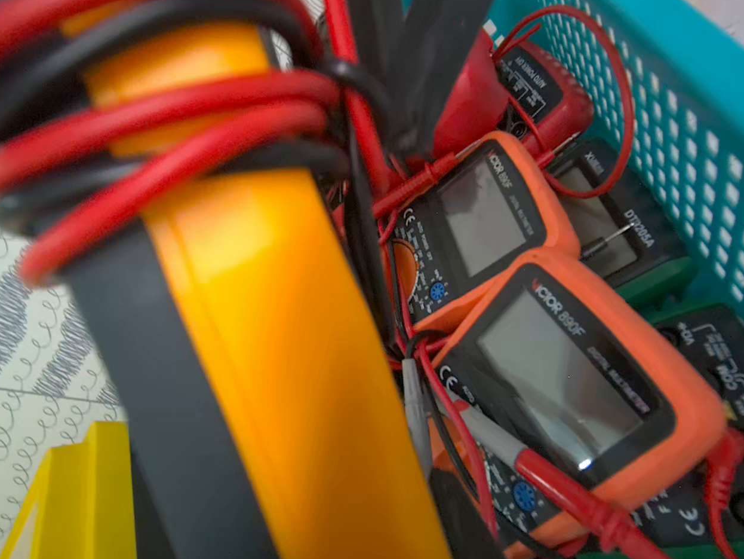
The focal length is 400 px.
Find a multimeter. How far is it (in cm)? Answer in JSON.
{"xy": [552, 357], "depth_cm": 14.5}
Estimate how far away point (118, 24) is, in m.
0.041
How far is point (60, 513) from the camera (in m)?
0.259
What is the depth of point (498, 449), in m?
0.145
